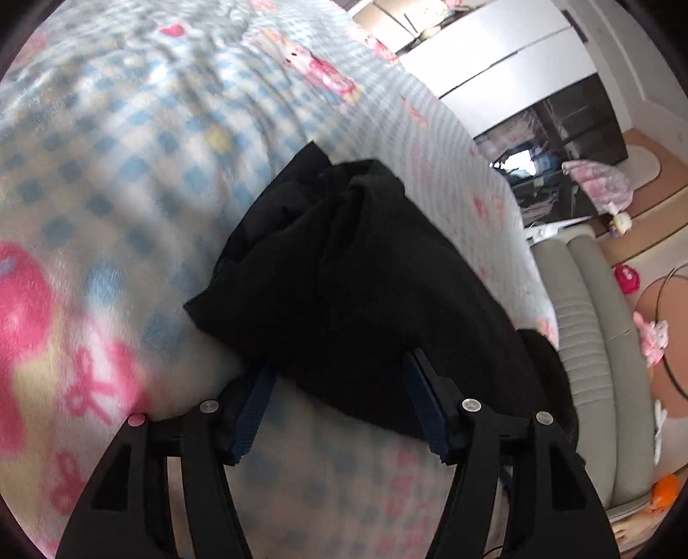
Input: Give a pixel on the fleecy bedspread, and its distance along the optical axis in centimeters.
Output: x=129, y=181, 9 centimetres
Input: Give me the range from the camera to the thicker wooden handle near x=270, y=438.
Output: No thicker wooden handle visible.
